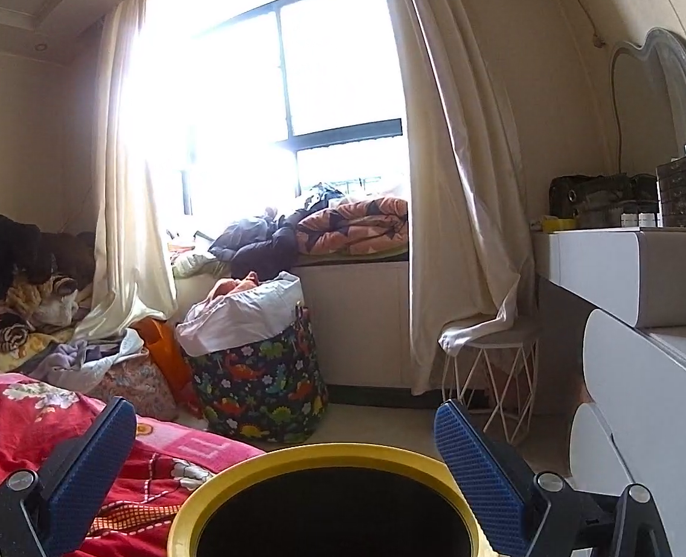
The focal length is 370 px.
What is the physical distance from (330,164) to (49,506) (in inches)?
94.17

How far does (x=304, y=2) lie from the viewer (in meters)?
2.211

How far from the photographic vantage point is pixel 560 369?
1.221 m

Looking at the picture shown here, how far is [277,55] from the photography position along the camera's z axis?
91.29 inches

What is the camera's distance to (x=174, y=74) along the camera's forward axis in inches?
97.70

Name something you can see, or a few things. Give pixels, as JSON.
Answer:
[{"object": "white dresser", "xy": [681, 387]}]

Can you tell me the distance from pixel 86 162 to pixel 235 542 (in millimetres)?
2692

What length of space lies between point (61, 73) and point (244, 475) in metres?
3.488

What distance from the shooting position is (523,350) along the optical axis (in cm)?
109.6

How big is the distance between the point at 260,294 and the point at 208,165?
63.43 inches

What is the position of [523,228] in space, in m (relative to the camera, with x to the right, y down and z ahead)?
(0.635, -0.179, 1.178)

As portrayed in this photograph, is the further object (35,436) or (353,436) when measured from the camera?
(353,436)

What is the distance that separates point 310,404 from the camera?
54.71 inches

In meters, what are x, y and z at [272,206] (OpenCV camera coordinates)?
(-0.375, -0.393, 1.950)

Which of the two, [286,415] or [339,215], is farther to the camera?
[339,215]

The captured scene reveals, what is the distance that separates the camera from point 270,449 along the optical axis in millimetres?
1265

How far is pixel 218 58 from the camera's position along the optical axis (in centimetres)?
246.7

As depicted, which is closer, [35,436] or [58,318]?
[35,436]
